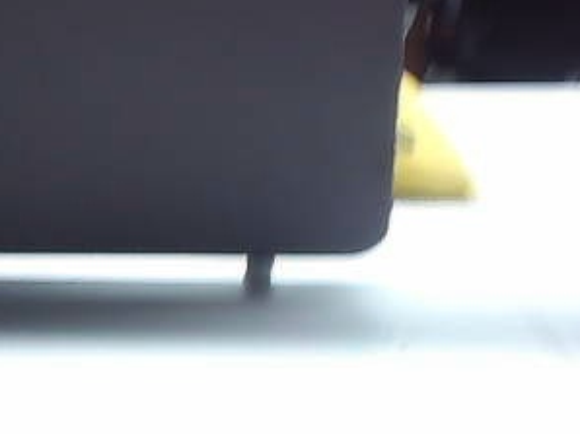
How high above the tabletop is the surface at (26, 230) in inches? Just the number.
2.6
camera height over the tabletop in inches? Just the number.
11.7
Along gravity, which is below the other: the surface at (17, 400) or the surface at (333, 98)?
surface at (17, 400)
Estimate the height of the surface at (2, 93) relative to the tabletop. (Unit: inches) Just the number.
6.8
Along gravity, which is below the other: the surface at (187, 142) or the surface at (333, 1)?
surface at (187, 142)
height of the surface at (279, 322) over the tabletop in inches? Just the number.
0.0
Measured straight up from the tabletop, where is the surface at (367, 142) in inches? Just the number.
5.3
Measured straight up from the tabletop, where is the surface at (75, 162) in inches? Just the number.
4.7
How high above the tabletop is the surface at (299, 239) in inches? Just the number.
2.3
